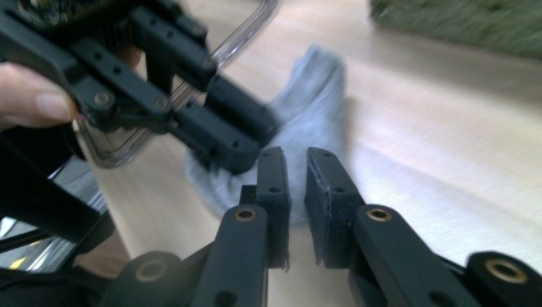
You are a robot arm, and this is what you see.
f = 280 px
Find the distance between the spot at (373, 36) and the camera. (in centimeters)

16.5 cm or so.

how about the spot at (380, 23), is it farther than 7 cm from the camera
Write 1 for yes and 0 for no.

1

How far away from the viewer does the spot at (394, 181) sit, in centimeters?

It's about 12.0 cm away.

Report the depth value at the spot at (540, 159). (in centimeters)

Around 10.2 cm.

